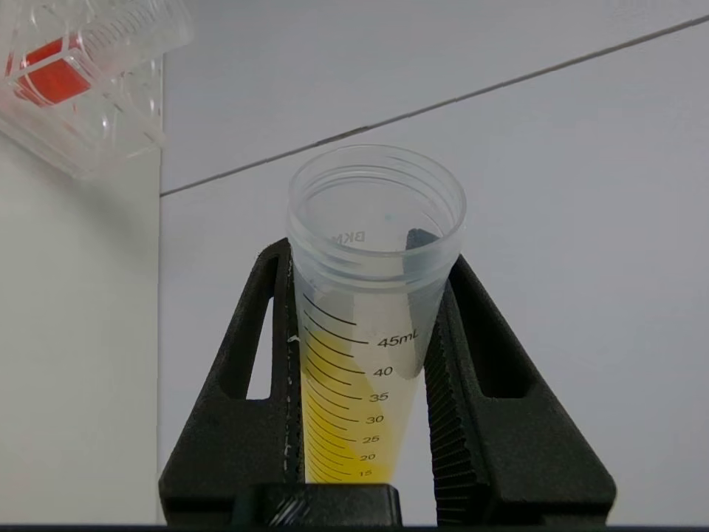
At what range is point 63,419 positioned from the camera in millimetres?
261

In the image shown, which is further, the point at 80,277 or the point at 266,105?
the point at 266,105

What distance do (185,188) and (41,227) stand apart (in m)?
0.154

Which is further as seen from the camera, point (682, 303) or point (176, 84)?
point (176, 84)

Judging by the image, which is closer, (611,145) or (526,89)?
(611,145)

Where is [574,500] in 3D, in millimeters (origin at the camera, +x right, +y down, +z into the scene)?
(30, 32, 67)

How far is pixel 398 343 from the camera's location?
0.337 ft

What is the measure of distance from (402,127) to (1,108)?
0.267 m

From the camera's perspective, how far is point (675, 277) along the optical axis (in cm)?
29.2

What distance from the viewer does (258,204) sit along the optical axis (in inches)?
15.30

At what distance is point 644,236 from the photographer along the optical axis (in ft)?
0.999

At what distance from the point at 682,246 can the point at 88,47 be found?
0.362 meters

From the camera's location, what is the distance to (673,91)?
13.07 inches

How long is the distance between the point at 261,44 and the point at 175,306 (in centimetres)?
26.1

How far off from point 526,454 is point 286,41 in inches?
17.78

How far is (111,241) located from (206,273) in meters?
0.075

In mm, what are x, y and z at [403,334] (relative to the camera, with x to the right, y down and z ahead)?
(10, 14, 102)

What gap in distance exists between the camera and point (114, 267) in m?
0.338

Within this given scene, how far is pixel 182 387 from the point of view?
349 millimetres

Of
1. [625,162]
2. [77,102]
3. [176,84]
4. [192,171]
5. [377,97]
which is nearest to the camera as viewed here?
[77,102]

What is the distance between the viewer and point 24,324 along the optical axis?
0.824ft

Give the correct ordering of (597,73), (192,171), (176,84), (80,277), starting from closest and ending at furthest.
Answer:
(80,277), (597,73), (192,171), (176,84)

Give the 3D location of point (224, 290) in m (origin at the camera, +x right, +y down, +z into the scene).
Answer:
(-0.102, 0.019, 0.369)
